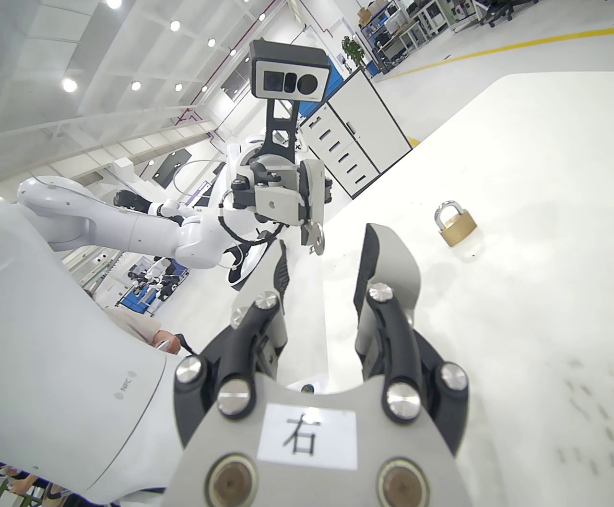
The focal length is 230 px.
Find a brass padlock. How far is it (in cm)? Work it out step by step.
Position in the image: (461, 224)
Endpoints: (439, 231), (466, 211)
Size in the image = √((466 - 439)² + (231 - 211)²) = 34 px
Actual size ≈ 4.2 cm
Distance = focal length × actual size / size in the image = 230 × 4.2 / 34 = 28.4 cm
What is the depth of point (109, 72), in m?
3.162
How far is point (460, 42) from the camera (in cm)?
325.5
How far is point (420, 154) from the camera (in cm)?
54.0
